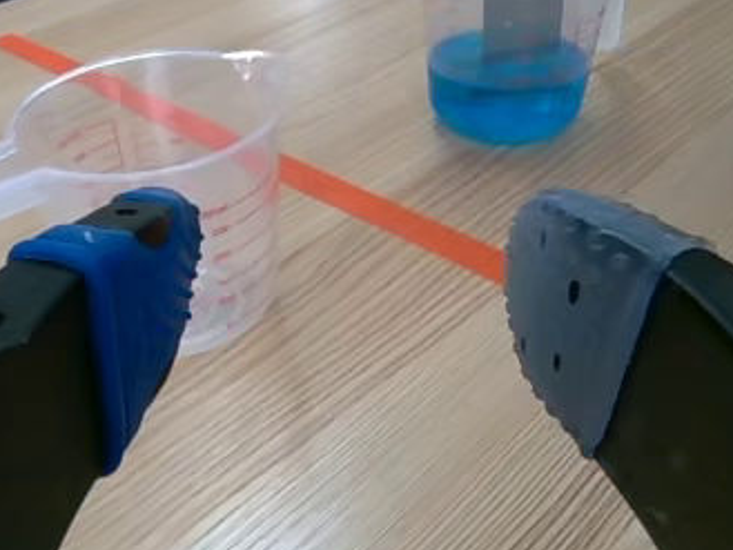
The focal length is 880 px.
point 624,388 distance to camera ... 0.119 metres.
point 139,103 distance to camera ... 0.321 metres.
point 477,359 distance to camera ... 0.317 metres.
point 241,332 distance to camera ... 0.323 metres.
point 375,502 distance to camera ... 0.266 metres.
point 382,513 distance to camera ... 0.262 metres.
